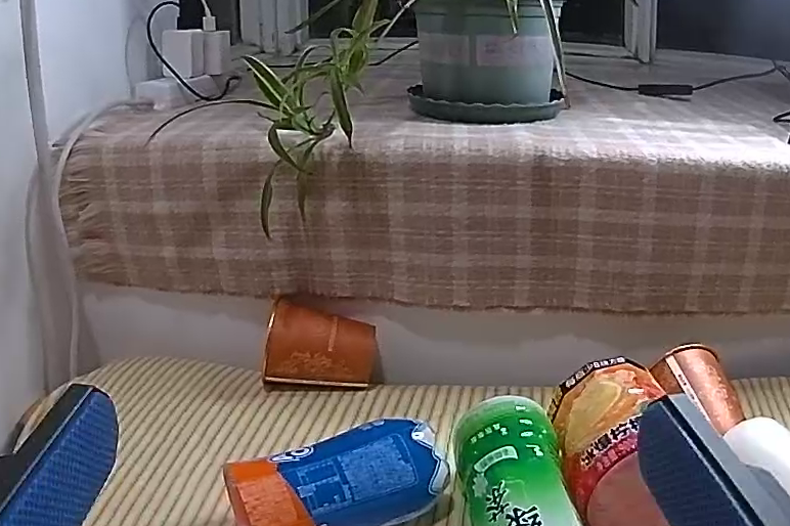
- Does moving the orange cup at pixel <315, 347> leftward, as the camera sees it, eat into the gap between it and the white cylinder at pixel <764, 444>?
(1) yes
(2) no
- (2)
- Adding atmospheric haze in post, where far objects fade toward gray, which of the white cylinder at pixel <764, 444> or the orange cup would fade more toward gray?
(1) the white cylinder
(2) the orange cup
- (2)
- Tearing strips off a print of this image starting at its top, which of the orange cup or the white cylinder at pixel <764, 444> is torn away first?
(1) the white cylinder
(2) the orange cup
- (2)
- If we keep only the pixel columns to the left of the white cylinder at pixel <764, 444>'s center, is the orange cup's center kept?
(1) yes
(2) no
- (1)
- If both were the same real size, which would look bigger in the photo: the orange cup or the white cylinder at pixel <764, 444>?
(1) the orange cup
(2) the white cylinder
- (2)
